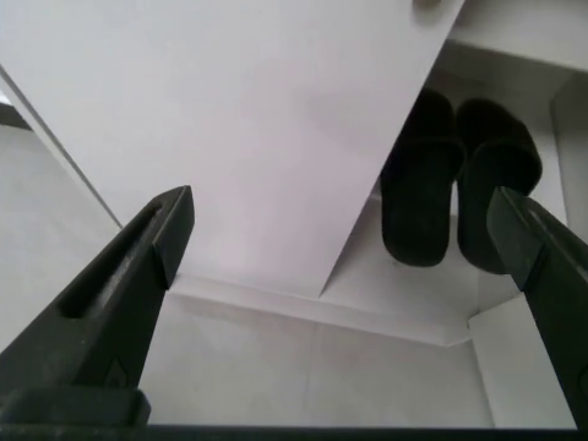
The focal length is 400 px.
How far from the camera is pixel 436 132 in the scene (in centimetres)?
37.1

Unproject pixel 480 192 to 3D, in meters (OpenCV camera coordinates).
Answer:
(0.178, -0.026, 0.369)

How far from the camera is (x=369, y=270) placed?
1.879 feet

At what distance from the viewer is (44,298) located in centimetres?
64.3

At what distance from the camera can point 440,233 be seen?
0.361 meters

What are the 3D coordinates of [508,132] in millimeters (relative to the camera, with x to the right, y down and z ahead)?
(203, -83, 365)

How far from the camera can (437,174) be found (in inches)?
14.57

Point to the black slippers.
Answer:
[464, 184]

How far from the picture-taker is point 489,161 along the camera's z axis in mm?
367

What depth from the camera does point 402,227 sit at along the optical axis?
36.6 cm

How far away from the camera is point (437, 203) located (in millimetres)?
365
